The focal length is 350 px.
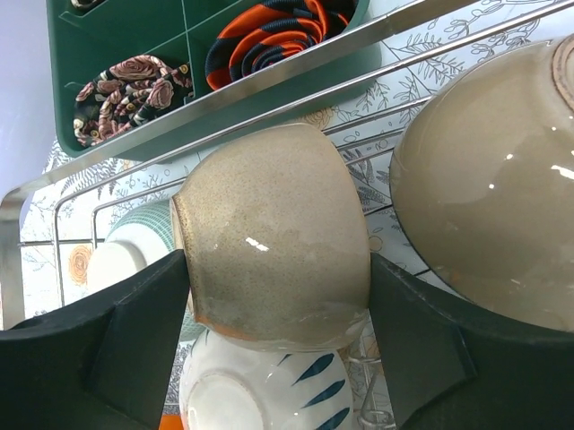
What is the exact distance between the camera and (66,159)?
0.389 metres

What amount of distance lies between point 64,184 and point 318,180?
1.202ft

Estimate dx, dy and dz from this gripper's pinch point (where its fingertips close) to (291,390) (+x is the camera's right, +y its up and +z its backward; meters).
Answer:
(0.008, -0.071, -0.032)

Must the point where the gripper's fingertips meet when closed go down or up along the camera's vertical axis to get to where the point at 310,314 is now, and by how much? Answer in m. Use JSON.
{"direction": "down", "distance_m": 0.019}

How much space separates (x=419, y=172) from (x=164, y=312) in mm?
103

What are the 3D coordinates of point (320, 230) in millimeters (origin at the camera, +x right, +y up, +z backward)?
(15, -5, -128)

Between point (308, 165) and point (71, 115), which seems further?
point (71, 115)

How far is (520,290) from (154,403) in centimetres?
12.3

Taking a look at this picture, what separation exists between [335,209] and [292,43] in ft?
0.467

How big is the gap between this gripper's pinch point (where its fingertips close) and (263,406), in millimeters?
85

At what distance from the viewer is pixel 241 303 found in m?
0.134

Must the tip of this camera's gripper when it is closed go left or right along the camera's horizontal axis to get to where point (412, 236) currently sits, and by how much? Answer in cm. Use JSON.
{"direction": "right", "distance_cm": 5.2}

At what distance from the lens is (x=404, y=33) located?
231 millimetres

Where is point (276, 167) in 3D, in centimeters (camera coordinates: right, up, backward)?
(-0.1, 2.0, -13.5)

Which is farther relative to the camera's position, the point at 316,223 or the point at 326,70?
the point at 326,70

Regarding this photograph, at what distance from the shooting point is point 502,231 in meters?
0.110

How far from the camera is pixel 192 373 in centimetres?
20.5

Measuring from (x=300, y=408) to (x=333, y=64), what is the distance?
179 mm

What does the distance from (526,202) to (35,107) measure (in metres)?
0.486

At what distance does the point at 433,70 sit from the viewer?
224 millimetres

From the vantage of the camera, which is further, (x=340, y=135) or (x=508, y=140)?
(x=340, y=135)

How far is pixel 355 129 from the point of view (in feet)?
0.801

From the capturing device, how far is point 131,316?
0.092m

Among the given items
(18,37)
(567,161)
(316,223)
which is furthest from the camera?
(18,37)

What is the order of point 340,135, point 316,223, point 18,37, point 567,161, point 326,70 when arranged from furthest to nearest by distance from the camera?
point 18,37
point 340,135
point 326,70
point 316,223
point 567,161

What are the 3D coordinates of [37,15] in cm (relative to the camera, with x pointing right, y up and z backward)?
(-25.5, 21.3, -36.5)

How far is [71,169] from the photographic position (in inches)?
8.42
